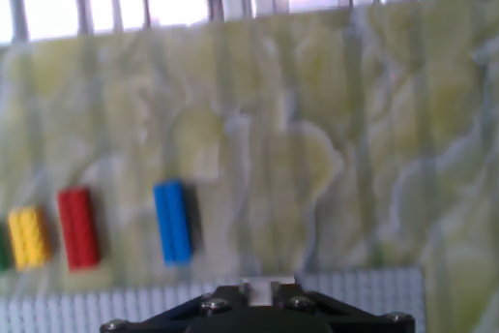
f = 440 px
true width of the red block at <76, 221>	1.8 centimetres
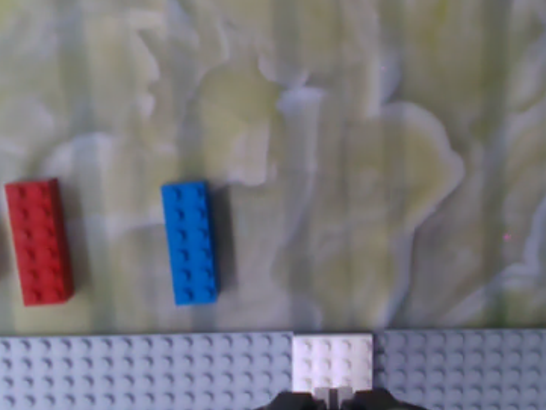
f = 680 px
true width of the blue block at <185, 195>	1.7 centimetres
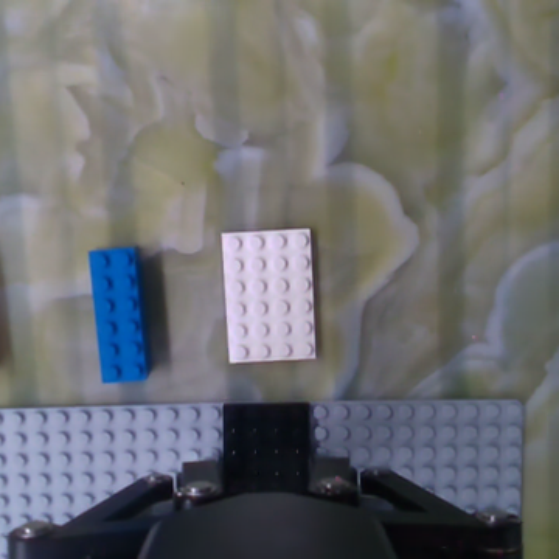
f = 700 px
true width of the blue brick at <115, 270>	1.7 centimetres
